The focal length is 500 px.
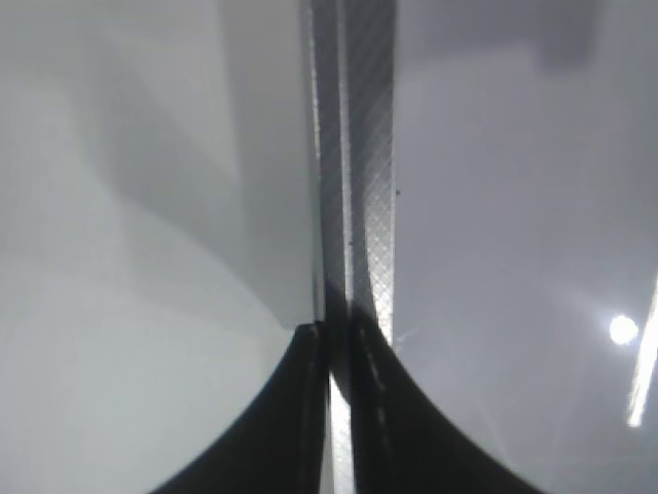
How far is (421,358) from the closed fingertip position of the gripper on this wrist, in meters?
0.036

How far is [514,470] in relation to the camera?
6.67 inches

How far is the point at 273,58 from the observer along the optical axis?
0.114m

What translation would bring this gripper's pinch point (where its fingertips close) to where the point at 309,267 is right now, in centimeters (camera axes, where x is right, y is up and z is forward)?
(-0.8, 2.5, 1.6)

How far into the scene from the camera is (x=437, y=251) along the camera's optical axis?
0.133 meters

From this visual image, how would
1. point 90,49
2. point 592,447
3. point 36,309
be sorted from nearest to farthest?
1. point 90,49
2. point 36,309
3. point 592,447

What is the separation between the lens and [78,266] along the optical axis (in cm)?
13.0

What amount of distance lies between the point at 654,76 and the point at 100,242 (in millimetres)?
140

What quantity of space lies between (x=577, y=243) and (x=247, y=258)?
0.290 feet

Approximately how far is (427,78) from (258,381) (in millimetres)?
98

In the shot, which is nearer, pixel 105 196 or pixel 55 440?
pixel 105 196

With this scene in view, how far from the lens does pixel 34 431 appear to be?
15.0 centimetres

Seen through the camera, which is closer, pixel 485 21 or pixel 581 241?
pixel 485 21

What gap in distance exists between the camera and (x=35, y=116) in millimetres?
114

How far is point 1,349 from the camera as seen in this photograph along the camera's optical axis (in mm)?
137

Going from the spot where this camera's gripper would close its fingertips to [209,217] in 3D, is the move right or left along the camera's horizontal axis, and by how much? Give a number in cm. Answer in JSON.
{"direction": "left", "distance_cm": 3.3}

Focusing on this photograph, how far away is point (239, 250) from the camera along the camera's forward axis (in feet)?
0.437

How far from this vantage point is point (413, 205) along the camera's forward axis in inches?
5.02

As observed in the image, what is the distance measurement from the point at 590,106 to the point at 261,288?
9.5 centimetres

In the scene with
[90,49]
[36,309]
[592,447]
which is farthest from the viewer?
[592,447]

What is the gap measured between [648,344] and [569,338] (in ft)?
0.086

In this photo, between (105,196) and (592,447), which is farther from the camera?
(592,447)

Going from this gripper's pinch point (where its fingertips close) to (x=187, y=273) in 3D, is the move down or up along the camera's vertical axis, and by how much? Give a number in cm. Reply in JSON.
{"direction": "up", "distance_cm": 2.4}

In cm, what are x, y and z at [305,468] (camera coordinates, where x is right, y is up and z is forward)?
(-0.3, -3.1, 6.6)

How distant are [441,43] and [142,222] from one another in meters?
0.083

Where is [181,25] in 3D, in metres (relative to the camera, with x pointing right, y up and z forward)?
(-0.032, 0.044, 0.109)

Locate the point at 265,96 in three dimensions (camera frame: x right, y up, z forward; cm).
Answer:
(-1.5, 3.1, 11.7)
